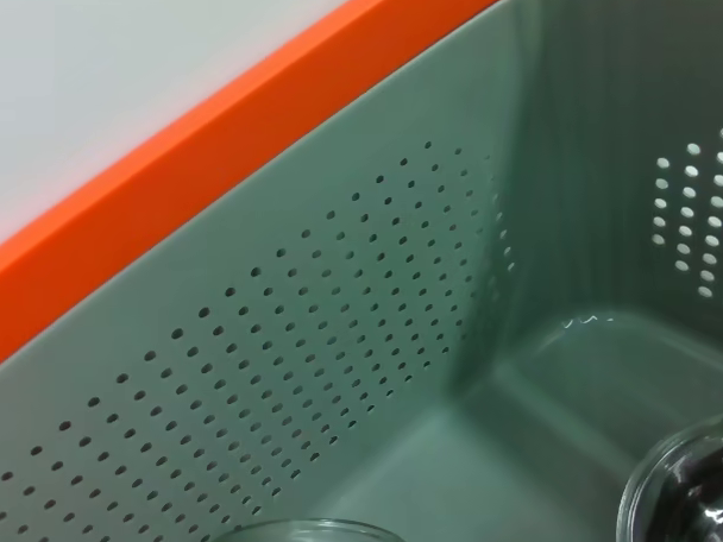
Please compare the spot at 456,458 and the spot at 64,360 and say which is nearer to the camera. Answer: Pretty sure it's the spot at 64,360.
